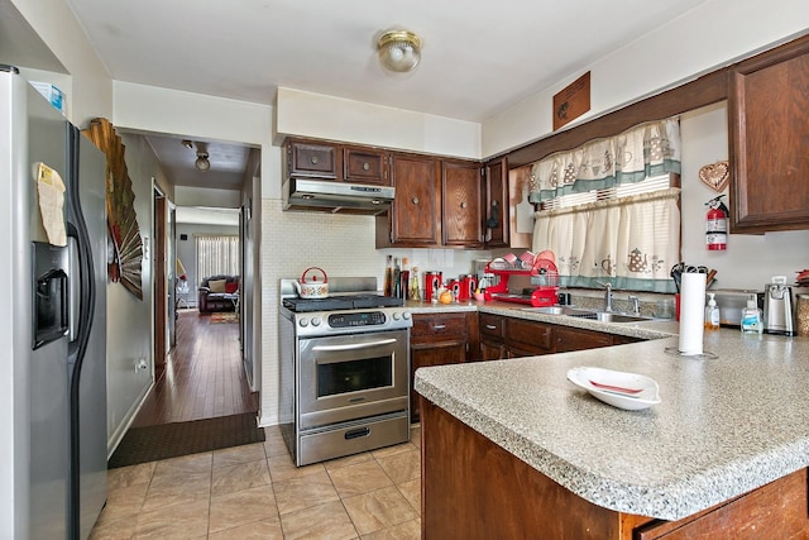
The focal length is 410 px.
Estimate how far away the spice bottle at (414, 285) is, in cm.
350.0
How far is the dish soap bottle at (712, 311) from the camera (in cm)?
194.0
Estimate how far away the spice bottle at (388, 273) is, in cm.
351.4
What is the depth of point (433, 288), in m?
3.510
